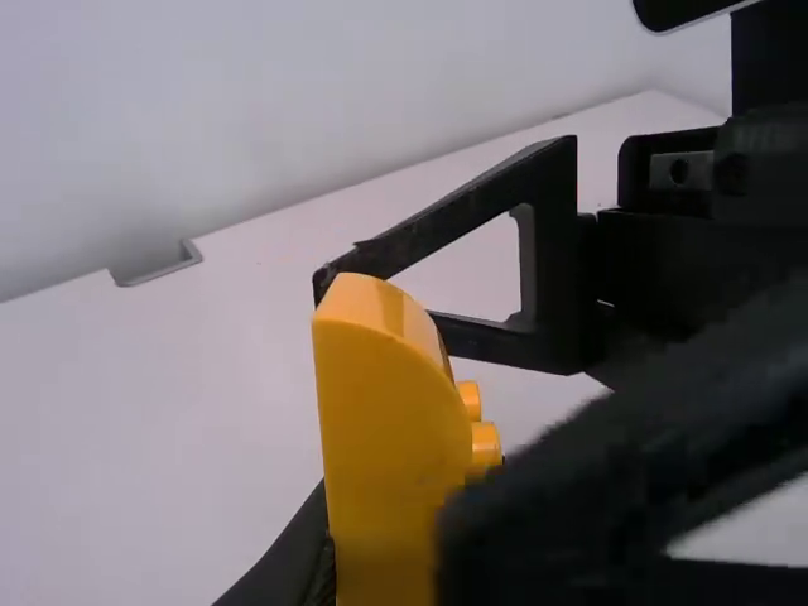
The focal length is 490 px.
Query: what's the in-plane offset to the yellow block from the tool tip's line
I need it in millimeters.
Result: Left 4 mm and up 29 mm
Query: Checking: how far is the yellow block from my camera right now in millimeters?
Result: 63 mm
